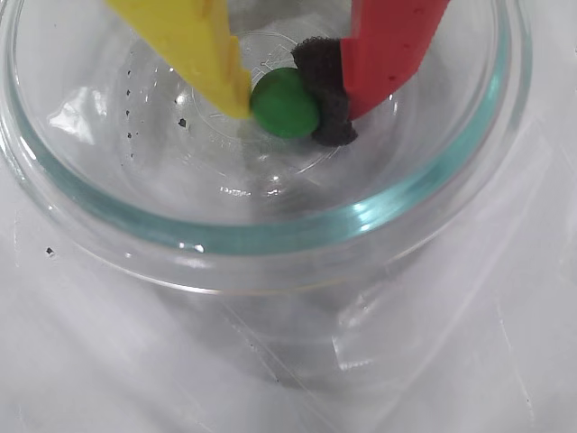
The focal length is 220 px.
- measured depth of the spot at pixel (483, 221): 10 cm
